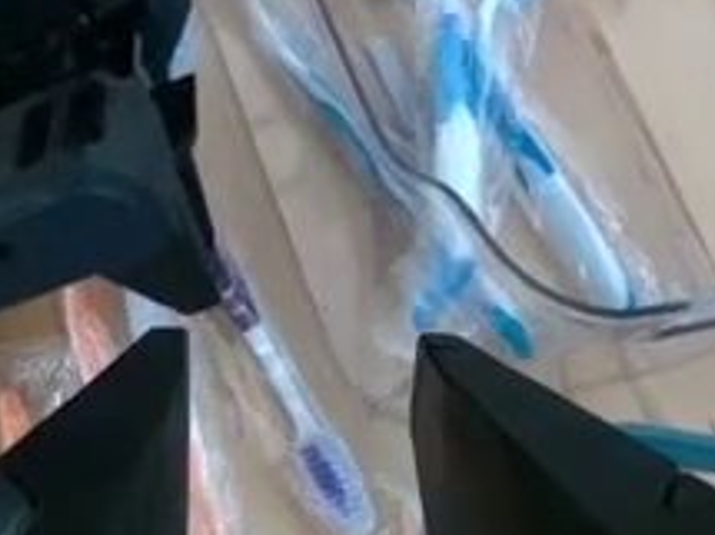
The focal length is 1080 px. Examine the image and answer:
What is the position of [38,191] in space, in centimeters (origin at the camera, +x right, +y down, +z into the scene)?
(-5.2, -1.2, 17.2)

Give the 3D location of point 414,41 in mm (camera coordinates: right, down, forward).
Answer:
(19, -81, 391)

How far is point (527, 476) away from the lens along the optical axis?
8.0 cm

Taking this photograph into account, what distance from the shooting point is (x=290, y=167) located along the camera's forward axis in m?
0.35

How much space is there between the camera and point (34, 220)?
173 millimetres

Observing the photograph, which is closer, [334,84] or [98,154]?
[98,154]

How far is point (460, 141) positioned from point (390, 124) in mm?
24

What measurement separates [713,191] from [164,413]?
1.182 feet

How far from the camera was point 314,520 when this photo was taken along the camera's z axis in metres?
0.30

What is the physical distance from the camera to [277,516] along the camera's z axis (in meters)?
0.30

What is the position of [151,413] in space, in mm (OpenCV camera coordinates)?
(-16, 11, 84)

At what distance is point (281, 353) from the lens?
320 mm

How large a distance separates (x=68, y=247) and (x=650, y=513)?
0.411 ft

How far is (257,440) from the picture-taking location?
0.31 meters

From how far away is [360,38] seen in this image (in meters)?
0.38

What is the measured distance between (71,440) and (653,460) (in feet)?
0.14

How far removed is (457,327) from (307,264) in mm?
51

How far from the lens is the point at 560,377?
0.35 meters

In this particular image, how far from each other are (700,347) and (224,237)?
6.44 inches
